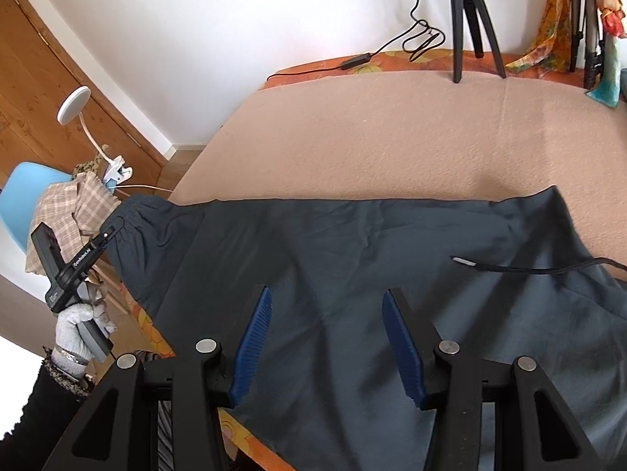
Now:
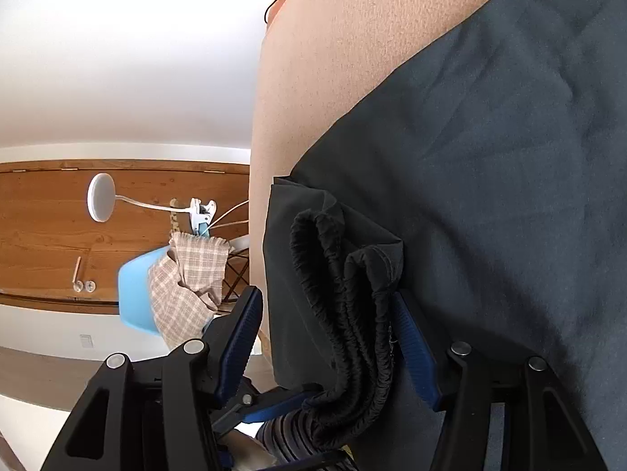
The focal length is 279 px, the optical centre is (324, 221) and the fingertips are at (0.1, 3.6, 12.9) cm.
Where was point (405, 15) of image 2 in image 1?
[338, 173]
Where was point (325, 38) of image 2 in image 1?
[294, 144]
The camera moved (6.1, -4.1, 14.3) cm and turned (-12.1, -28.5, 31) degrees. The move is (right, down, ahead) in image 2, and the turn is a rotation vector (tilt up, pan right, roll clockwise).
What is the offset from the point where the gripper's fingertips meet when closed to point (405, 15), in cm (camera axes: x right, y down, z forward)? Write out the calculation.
Match in image 1: (338, 173)
Lens distortion: too large to triangulate
Estimated depth ≈ 11.3 cm
Right of the camera ≈ 4.3 cm
Down from the camera ≈ -10.9 cm
From the fingertips = (right, down, depth) - fingertips = (4.3, -10.9, 11.3) - (0.1, 3.6, 12.9) = (4.2, -14.5, -1.6) cm
If I closed now, would that point be between the fingertips? no
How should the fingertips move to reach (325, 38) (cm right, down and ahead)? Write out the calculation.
Match in image 1: (294, 144)
Lens distortion: large, but it mostly cancels out here
With the camera's turn undone = (294, 144) rotated by (12.1, 28.5, -31) degrees = (376, 64)
Shift in x = 376 - 325 = 51 px
Pixels from centre = 376 - 324 = 52 px
Depth = (focal length · move right - pixels from centre · move ahead) / shift = (279 · 6.1 - 52 · 14.3) / 51 = (1701.9 - 743.6) / 51 = 958.3 / 51 = 18.8 cm
Right of the camera ≈ 0.1 cm
Down from the camera ≈ -14.7 cm
From the fingertips = (right, down, depth) - fingertips = (0.1, -14.7, 18.8) - (0.1, 3.6, 12.9) = (0.0, -18.3, 5.9) cm
If I closed now, would that point be between the fingertips? no
